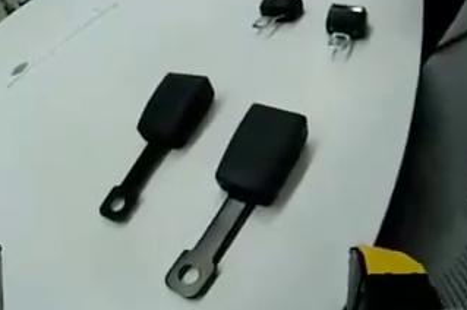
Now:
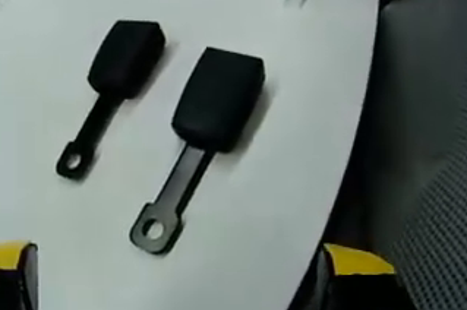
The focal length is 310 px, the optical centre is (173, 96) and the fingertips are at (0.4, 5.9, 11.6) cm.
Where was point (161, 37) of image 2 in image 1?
[210, 91]
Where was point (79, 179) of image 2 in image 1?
[122, 222]
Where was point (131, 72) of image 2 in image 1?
[179, 123]
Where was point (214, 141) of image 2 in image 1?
[255, 194]
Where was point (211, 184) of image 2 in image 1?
[249, 236]
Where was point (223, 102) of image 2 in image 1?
[266, 157]
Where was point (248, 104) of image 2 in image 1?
[290, 160]
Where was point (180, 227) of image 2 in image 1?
[216, 274]
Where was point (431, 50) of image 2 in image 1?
out of view
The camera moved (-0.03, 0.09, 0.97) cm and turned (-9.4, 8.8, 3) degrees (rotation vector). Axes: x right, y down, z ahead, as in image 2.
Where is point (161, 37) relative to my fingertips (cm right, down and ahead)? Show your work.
Match in image 1: (210, 91)
Lens distortion: small
Without the rotation = (210, 91) rotated by (9.4, -8.8, -3) degrees = (161, 39)
Shift in y = 39 − 37 = 2 px, too small to triangulate
Depth by eye ≈ 28.5 cm
Right of the camera = (x − centre x) × depth ÷ focal length = (161 − 173) × 28.5 ÷ 310 = -1.1 cm
Down from the camera = (y − centre y) × depth ÷ focal length = (37 − 96) × 28.5 ÷ 310 = -5.4 cm
From the fingertips = (right, down, depth) − fingertips = (-1.1, -5.4, 28.5) − (0.4, 5.9, 11.6) = (-1.5, -11.3, 16.9) cm
Would the fingertips close on that exact spot? no
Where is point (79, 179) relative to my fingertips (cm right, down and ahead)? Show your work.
Match in image 1: (122, 222)
Lens distortion: too large to triangulate
Depth by eye ≈ 23.2 cm
Right of the camera ≈ -7.4 cm
Down from the camera ≈ 6.6 cm
From the fingertips = (right, down, depth) − fingertips = (-7.4, 6.6, 23.2) − (0.4, 5.9, 11.6) = (-7.8, 0.7, 11.6) cm
Would the fingertips close on that exact spot? no
